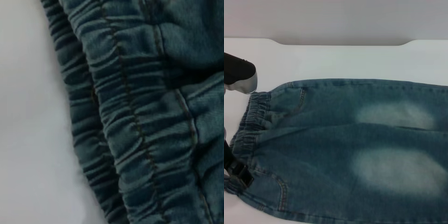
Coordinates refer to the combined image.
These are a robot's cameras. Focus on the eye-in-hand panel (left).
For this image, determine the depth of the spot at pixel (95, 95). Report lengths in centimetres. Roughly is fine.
about 19 cm
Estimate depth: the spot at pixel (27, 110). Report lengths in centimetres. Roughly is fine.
about 19 cm
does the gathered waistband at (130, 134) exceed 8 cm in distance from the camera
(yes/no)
yes
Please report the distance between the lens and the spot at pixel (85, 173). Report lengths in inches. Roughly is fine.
about 7 in
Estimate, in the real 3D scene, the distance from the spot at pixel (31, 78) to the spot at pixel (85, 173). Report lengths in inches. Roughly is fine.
about 2 in
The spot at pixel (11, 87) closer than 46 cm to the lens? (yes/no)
yes
